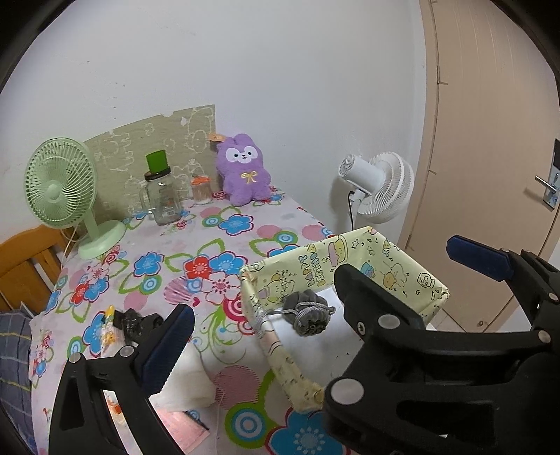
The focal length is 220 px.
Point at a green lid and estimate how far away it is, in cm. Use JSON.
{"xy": [157, 161], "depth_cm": 42.2}
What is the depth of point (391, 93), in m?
0.718
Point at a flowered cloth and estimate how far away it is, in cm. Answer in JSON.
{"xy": [175, 252], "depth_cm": 41.0}
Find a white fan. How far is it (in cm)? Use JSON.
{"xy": [380, 187], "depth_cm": 69.7}
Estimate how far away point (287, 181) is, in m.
0.767
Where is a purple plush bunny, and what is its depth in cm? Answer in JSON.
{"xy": [243, 170], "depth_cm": 54.4}
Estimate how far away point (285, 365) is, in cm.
14.4
